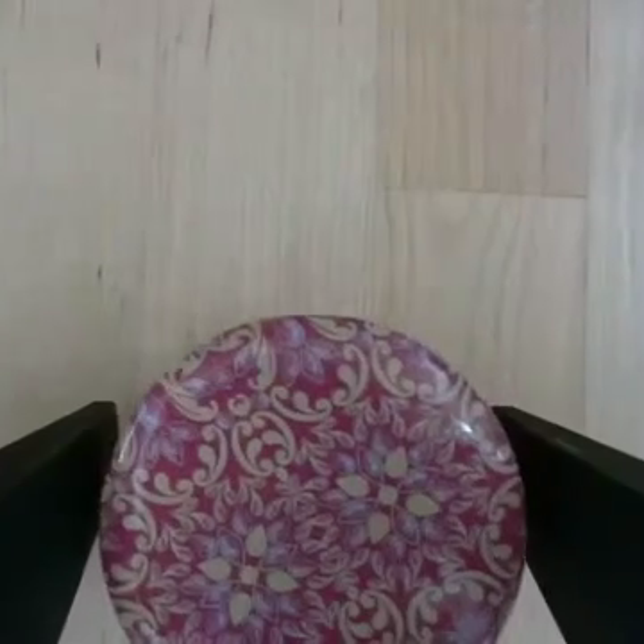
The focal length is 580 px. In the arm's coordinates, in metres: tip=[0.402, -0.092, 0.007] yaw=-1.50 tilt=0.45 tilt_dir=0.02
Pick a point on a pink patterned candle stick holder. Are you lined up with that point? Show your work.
Pink patterned candle stick holder: at (312, 483)
Where the gripper would land: (298, 429)
Offset right in the image ≈ -0.001 m
Offset up in the image ≈ -0.005 m
Image right, in the arm's axes = (cos(yaw), sin(yaw)) = (cos(-1.50), sin(-1.50)) = (0.071, -0.997)
Image up, in the arm's axes = (-sin(yaw), cos(yaw)) = (0.997, 0.071)
Move = offset right × image right + offset up × image up = -0.001 × (0.071, -0.997) + (-0.005) × (0.997, 0.071) = (-0.005, 0.001) m
New position = tip + move = (0.402, -0.092) + (-0.005, 0.001) = (0.397, -0.091) m
Length of the move = √((-0.005)² + 0.001²) = 0.005 m
Lined up (within 0.02 m)? 0.005 < 0.02, so yes
